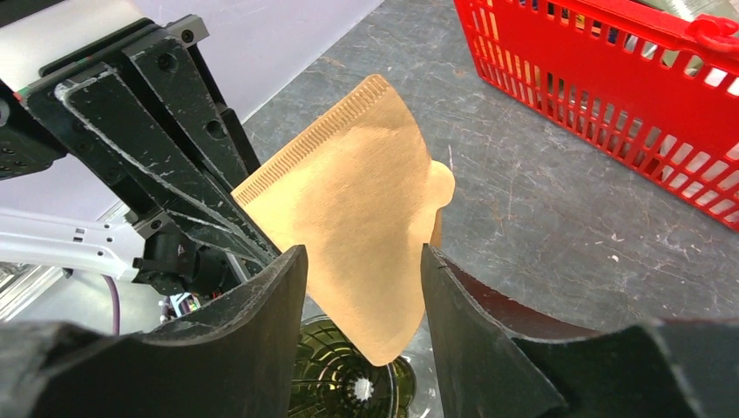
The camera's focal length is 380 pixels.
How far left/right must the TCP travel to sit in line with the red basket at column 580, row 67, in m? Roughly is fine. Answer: It's 0.22 metres to the right.
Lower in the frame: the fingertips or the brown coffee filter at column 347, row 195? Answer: The fingertips are lower in the frame.
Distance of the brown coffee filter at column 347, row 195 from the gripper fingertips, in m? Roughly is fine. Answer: About 0.03 metres straight-line.
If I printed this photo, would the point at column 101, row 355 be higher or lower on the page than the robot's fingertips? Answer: The point at column 101, row 355 is lower in the photo.
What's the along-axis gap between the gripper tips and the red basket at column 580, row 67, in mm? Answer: About 265 millimetres along the axis.
